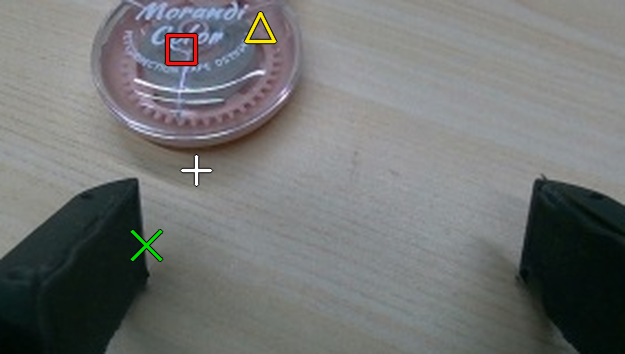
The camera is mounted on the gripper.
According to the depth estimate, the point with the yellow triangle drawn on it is 0.118 metres from the camera.
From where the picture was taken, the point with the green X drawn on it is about 0.106 metres away.
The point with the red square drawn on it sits 0.110 metres from the camera.
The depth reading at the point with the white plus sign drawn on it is 0.115 metres.
